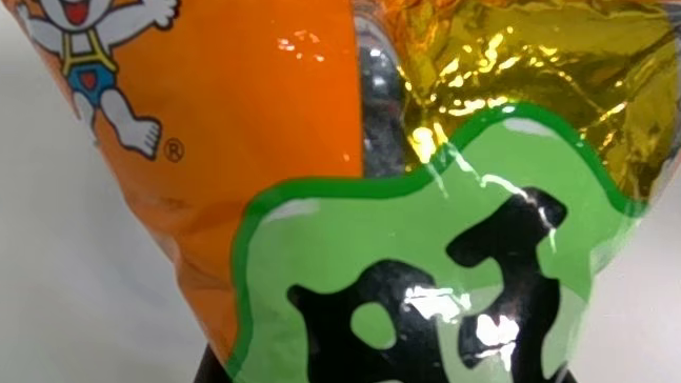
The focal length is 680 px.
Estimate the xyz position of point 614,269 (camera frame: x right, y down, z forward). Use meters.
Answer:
(0.102, 0.030, 0.255)

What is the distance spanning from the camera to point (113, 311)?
0.265 meters

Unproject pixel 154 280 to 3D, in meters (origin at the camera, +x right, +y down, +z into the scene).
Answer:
(-0.074, 0.035, 0.265)

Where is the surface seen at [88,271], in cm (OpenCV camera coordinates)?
(-10.1, 3.2, 26.7)

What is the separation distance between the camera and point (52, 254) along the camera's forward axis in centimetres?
26.9

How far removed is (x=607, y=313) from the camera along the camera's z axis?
25.4 centimetres

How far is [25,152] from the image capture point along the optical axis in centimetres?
27.4

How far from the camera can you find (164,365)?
0.861 ft

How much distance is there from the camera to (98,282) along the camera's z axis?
0.875 feet

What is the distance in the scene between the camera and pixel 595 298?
0.836 ft

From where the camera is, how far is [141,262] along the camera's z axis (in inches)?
10.47

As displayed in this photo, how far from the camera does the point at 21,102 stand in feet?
0.904
